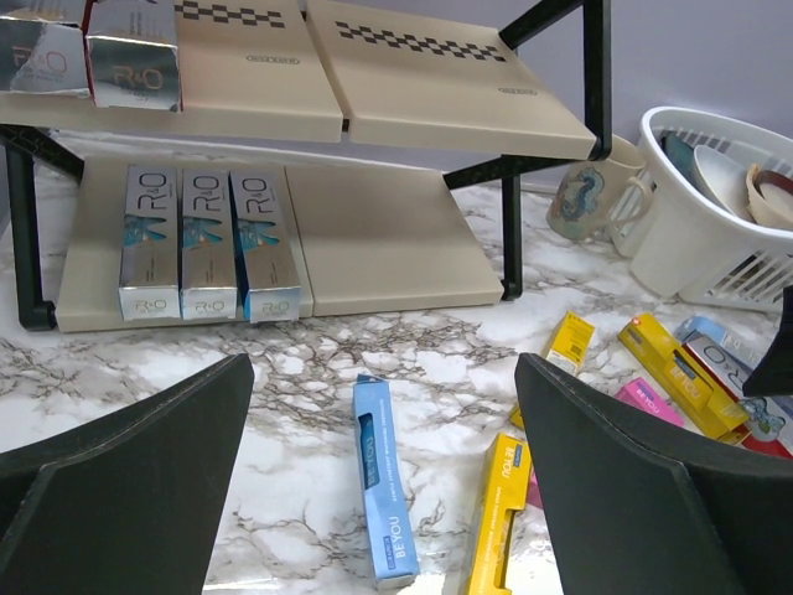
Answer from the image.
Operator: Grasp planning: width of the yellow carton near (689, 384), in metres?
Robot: 0.048 m
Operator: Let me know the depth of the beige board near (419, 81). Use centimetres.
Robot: 43.6 cm
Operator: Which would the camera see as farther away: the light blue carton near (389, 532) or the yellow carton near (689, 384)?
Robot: the yellow carton
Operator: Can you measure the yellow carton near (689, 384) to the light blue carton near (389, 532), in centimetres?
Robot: 40.3 cm
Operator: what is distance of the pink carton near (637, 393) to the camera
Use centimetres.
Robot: 51.3 cm
